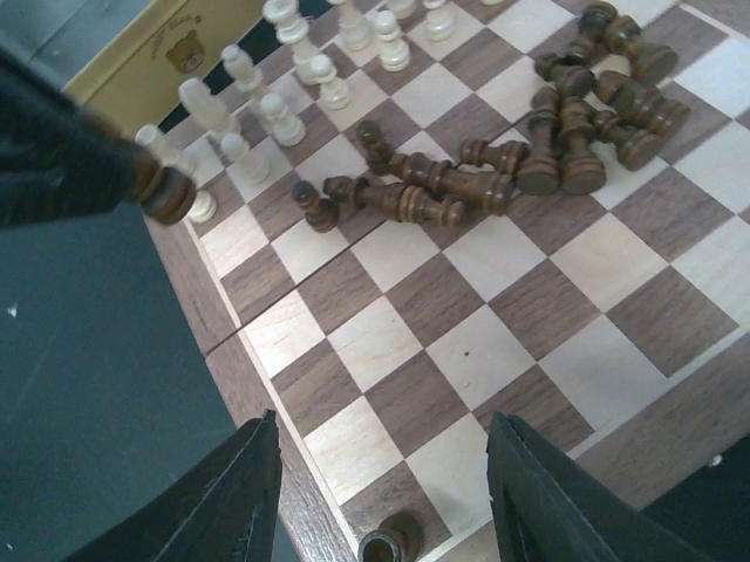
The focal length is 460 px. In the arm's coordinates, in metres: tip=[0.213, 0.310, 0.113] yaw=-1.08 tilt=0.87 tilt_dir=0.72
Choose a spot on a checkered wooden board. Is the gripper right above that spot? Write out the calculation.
Checkered wooden board: pixel (558, 313)
Where the gripper would land: (440, 454)
Error right in the picture: about 0.048 m
Error up in the picture: about 0.050 m
Picture right, in the arm's axes = (cos(yaw), sin(yaw)) = (cos(-1.08), sin(-1.08)) = (0.471, -0.882)
Picture up, in the arm's axes = (-sin(yaw), cos(yaw)) = (0.882, 0.471)
Move = error right * picture right + error up * picture up = 0.048 * (0.471, -0.882) + 0.050 * (0.882, 0.471) = (0.067, -0.019) m
Goal = tip + move = (0.213, 0.310) + (0.067, -0.019) = (0.280, 0.291) m
Length of the move = sqrt(0.067^2 + (-0.019)^2) = 0.070 m
Lined up (within 0.02 m)? 0.070 >= 0.02, so no
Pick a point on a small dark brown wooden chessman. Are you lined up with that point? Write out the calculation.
Small dark brown wooden chessman: pixel (404, 204)
Where the gripper would land: (440, 454)
Error right in the picture: about -0.007 m
Error up in the picture: about 0.098 m
Picture right, in the arm's axes = (cos(yaw), sin(yaw)) = (cos(-1.08), sin(-1.08)) = (0.471, -0.882)
Picture up, in the arm's axes = (-sin(yaw), cos(yaw)) = (0.882, 0.471)
Move = error right * picture right + error up * picture up = -0.007 * (0.471, -0.882) + 0.098 * (0.882, 0.471) = (0.083, 0.052) m
Goal = tip + move = (0.213, 0.310) + (0.083, 0.052) = (0.296, 0.362) m
Length of the move = sqrt(0.083^2 + 0.052^2) = 0.098 m
Lined up (within 0.02 m)? 0.098 >= 0.02, so no
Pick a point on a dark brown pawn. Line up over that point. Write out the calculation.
Dark brown pawn: pixel (652, 59)
Where the gripper would land: (440, 454)
Error right in the picture: about 0.097 m
Error up in the picture: about 0.147 m
Picture right, in the arm's axes = (cos(yaw), sin(yaw)) = (cos(-1.08), sin(-1.08)) = (0.471, -0.882)
Picture up, in the arm's axes = (-sin(yaw), cos(yaw)) = (0.882, 0.471)
Move = error right * picture right + error up * picture up = 0.097 * (0.471, -0.882) + 0.147 * (0.882, 0.471) = (0.175, -0.016) m
Goal = tip + move = (0.213, 0.310) + (0.175, -0.016) = (0.388, 0.294) m
Length of the move = sqrt(0.175^2 + (-0.016)^2) = 0.176 m
Already lined up (within 0.02 m)? 0.176 >= 0.02, so no
